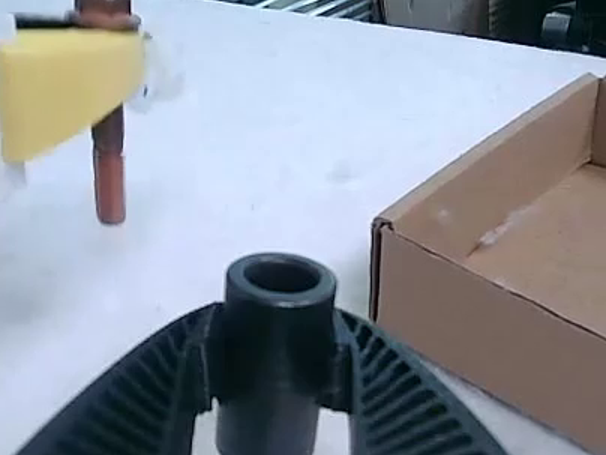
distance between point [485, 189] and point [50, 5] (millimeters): 513
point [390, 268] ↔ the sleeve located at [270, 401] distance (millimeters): 90
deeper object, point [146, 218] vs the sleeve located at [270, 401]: point [146, 218]
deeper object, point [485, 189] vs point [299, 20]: point [299, 20]
